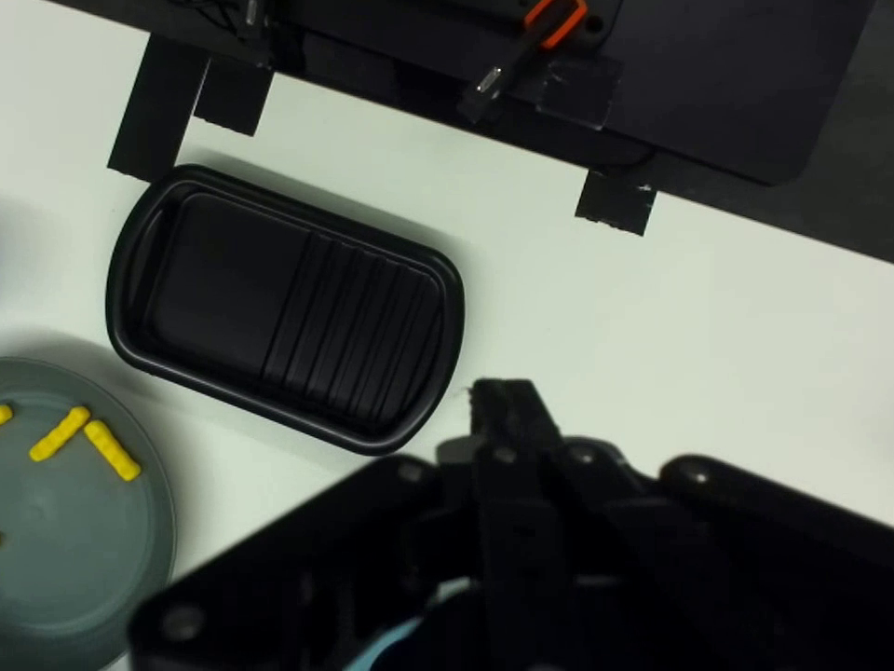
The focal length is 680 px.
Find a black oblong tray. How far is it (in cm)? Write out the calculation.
Position in the image: (282, 308)
Opposite edges: (115, 246), (452, 372)
Span in pixels = √((452 − 115)² + (372 − 246)²) = 360 px
Actual span ≈ 26.1 cm
Distance from the camera = focal length × actual span / span in pixels = 680 × 26.1 / 360 = 49.3 cm
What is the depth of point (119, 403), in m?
0.504
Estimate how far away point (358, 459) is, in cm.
51.4
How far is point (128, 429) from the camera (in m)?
0.519
